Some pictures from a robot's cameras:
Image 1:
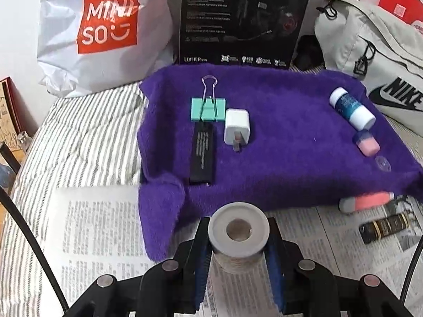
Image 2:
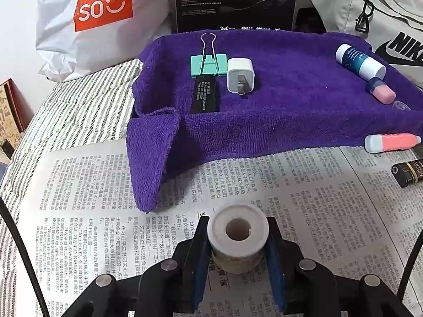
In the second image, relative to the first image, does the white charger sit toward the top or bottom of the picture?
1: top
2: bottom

1: top

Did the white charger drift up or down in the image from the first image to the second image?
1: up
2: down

1: up

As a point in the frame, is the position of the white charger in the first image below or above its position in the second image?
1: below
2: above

1: below

